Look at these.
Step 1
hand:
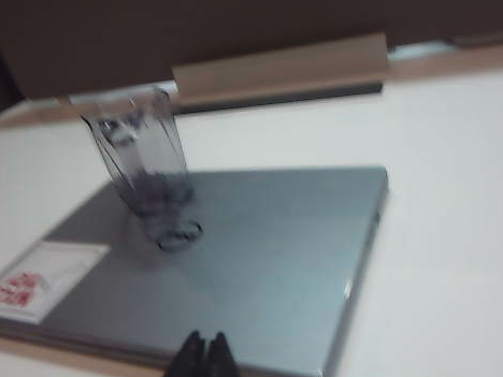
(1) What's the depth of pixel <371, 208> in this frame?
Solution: 15.4 inches
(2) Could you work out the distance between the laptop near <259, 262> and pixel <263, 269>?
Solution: 0.4 inches
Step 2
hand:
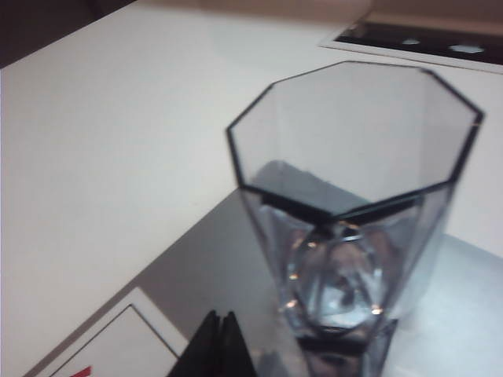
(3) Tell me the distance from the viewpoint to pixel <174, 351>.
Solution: 7.3 inches
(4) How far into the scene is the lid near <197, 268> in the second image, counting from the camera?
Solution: 8.6 inches
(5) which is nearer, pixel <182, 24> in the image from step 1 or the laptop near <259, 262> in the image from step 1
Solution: the laptop near <259, 262> in the image from step 1
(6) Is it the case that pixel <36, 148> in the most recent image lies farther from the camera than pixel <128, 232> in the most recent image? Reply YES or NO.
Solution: YES
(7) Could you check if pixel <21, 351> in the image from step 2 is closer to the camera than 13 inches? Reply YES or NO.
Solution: YES
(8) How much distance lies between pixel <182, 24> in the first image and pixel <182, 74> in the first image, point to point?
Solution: 3.4 inches
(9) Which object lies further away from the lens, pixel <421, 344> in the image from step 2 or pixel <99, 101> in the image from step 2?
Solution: pixel <99, 101> in the image from step 2
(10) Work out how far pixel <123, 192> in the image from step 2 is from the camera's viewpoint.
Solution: 12.6 inches
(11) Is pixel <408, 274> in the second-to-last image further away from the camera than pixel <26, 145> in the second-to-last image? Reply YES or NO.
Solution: NO
